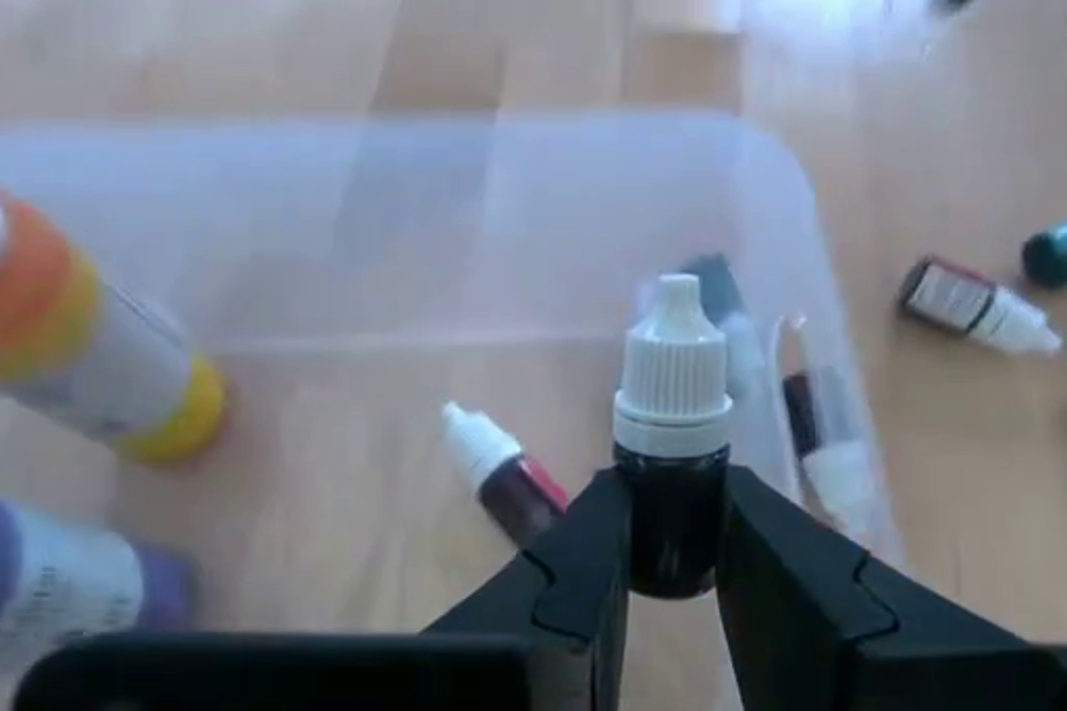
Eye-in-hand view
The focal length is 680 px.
<question>From this photo, how wide is the small dark dropper bottle at (x=670, y=499) (cm)?</question>
<answer>1.6 cm.</answer>
<question>Does the small dark dropper bottle at (x=670, y=499) or the orange-and-yellow bottle at (x=67, y=344) sit farther from the camera?</question>
<answer>The orange-and-yellow bottle.</answer>
<question>Of the cap at (x=670, y=385) and the tiny bottle at (x=508, y=477), which has the smaller depth?</question>
<answer>The cap.</answer>
<question>length the small dark dropper bottle at (x=670, y=499) please
Answer in cm.</question>
<answer>4.6 cm.</answer>
